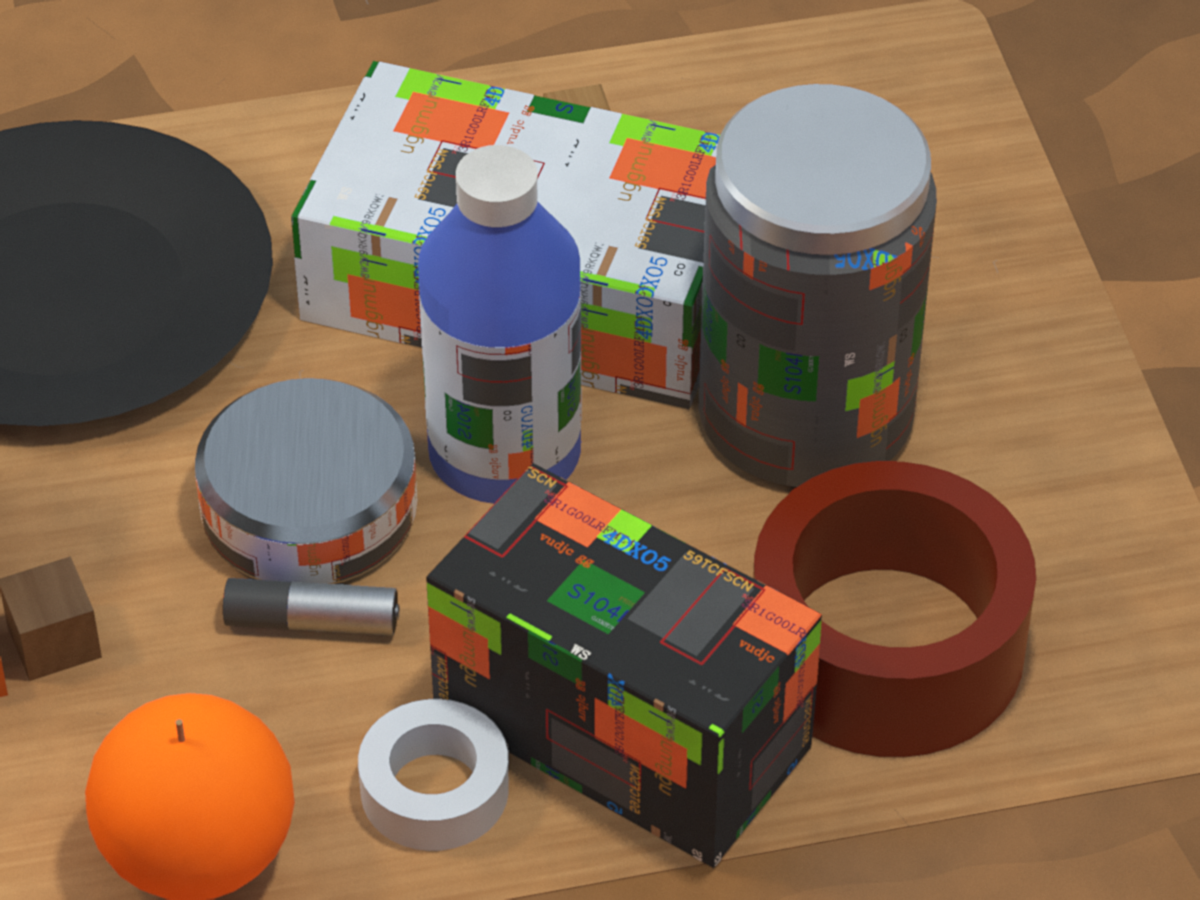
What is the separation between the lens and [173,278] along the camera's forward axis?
4.724ft

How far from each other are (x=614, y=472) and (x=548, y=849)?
183mm

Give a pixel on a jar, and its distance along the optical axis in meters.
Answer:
[814,282], 1.275 meters

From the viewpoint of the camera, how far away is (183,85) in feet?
5.00

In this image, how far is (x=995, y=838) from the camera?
1.26m

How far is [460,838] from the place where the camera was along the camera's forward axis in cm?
125.1

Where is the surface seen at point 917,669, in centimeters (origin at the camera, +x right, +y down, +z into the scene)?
(11.5, 7.9, 124.8)

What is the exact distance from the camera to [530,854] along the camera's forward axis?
1.25 m

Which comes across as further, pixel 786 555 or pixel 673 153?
pixel 673 153

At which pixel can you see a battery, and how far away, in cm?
(310, 606), 130.8 cm

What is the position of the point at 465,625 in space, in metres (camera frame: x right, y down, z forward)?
(-0.048, 0.063, 1.241)

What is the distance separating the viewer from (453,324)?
1293mm

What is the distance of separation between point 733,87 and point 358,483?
305 millimetres

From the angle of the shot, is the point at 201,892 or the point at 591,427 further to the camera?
the point at 591,427

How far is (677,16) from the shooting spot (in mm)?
1556

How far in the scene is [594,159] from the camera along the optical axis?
1.40 metres

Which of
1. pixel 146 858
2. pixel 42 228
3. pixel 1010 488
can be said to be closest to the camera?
pixel 146 858

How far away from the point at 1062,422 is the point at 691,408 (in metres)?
0.15

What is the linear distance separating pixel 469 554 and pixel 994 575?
200mm
